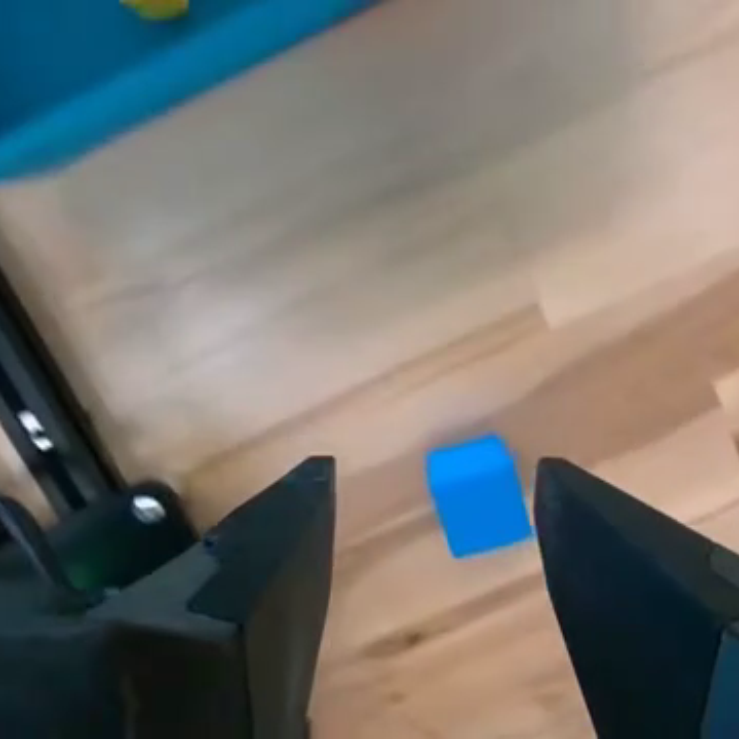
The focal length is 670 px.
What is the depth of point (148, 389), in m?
0.255
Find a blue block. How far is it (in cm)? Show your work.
Pixel: (471, 469)
Opposite edges: (463, 444), (491, 549)
Span in the image = √((491 - 463)² + (549 - 444)²) = 109 px
Real span ≈ 3.9 cm
Distance from the camera = focal length · real span / span in the image = 670 · 3.9 / 109 = 24.0 cm
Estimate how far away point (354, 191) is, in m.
0.237
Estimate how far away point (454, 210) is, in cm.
23.8
